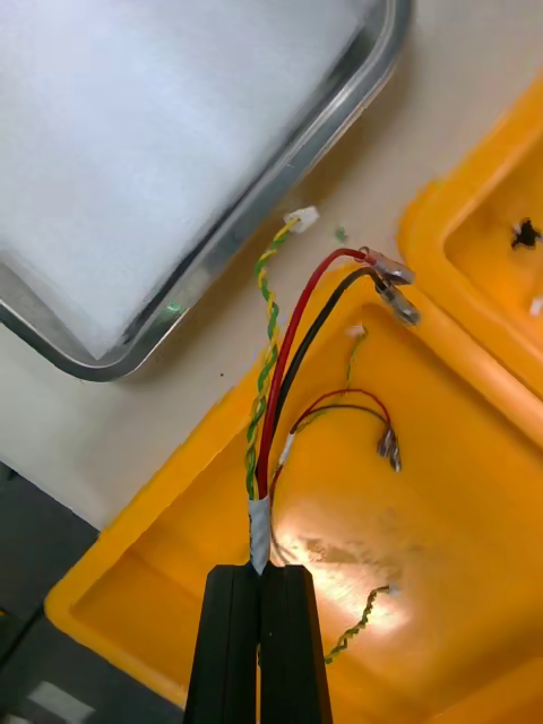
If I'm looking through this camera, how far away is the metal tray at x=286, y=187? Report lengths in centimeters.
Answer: 20.8
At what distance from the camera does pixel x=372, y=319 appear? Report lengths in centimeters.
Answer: 25.6
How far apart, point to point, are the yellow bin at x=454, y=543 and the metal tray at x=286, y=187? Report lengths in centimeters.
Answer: 25.9
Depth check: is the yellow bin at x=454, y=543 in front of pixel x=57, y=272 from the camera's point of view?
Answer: No.
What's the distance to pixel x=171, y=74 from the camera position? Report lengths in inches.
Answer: 8.7
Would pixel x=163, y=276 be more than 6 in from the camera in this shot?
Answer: Yes.
